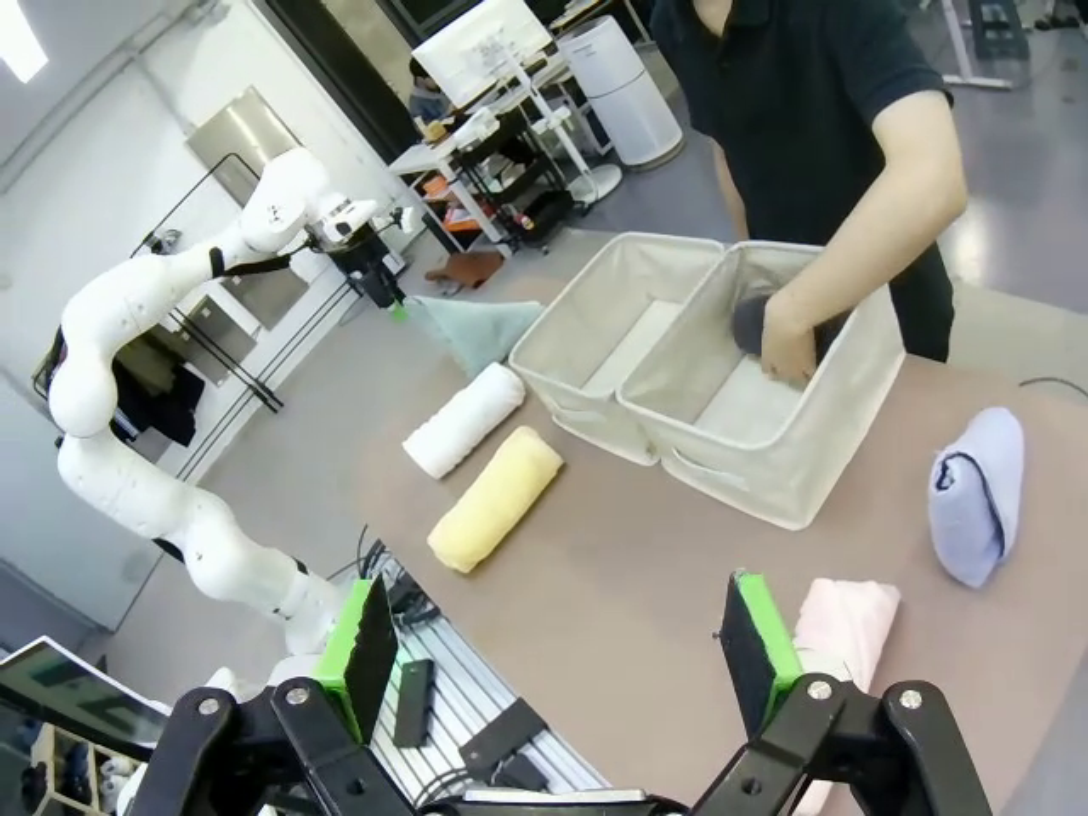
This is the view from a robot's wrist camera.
need width of the yellow towel
Use mm. Just the number.
Answer:
76
What is the longest dimension of the yellow towel? Use mm. Just the number.
Answer:
210
From this vantage point, how far off is the yellow towel? Use mm. Just the number.
Answer:
828
